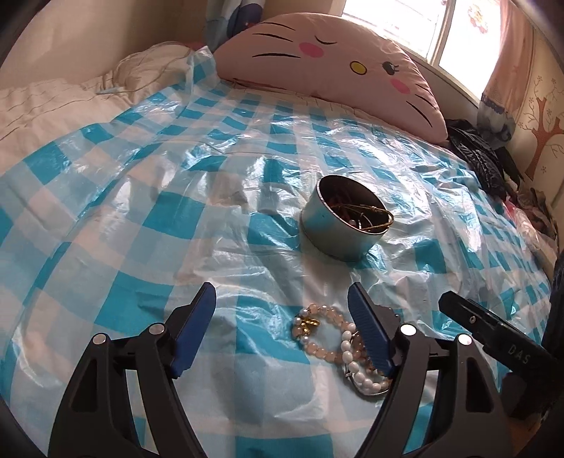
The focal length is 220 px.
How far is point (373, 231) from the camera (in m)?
0.230
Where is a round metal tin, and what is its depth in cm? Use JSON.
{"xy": [335, 232], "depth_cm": 21.5}
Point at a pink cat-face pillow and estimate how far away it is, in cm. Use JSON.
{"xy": [335, 59], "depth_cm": 62.6}
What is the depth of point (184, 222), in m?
0.211
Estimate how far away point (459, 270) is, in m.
0.245
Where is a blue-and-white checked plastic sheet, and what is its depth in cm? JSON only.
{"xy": [140, 218], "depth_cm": 19.1}
